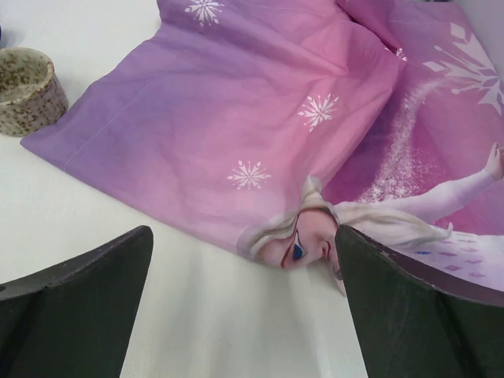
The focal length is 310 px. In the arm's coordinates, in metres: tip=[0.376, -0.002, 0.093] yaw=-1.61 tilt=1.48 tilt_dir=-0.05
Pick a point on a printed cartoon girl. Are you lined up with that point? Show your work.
Printed cartoon girl: pixel (294, 239)
Where the gripper would land if lowered straight down: (238, 283)
Error right in the picture ≈ 0.036 m
Error up in the picture ≈ 0.023 m
Picture right, in the arm's axes = (cos(yaw), sin(yaw)) = (cos(-1.61), sin(-1.61)) = (-0.039, -0.999)
Picture up, in the arm's axes = (-sin(yaw), cos(yaw)) = (0.999, -0.039)
Move = error right * picture right + error up * picture up = 0.036 * (-0.039, -0.999) + 0.023 * (0.999, -0.039) = (0.022, -0.037) m
Target = tip + move = (0.376, -0.002) + (0.022, -0.037) = (0.398, -0.039) m
Length of the move = sqrt(0.022^2 + (-0.037)^2) = 0.043 m
Lined up (within 0.02 m)? 0.043 >= 0.02, so no
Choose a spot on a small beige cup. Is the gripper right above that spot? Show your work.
Small beige cup: pixel (34, 101)
Where the gripper would land if lowered straight down: (238, 283)
Error right in the picture ≈ -0.170 m
Error up in the picture ≈ 0.131 m
Picture right, in the arm's axes = (cos(yaw), sin(yaw)) = (cos(-1.61), sin(-1.61)) = (-0.039, -0.999)
Picture up, in the arm's axes = (-sin(yaw), cos(yaw)) = (0.999, -0.039)
Move = error right * picture right + error up * picture up = -0.170 * (-0.039, -0.999) + 0.131 * (0.999, -0.039) = (0.137, 0.165) m
Target = tip + move = (0.376, -0.002) + (0.137, 0.165) = (0.513, 0.163) m
Length of the move = sqrt(0.137^2 + 0.165^2) = 0.214 m
Lined up (within 0.02 m)? 0.214 >= 0.02, so no
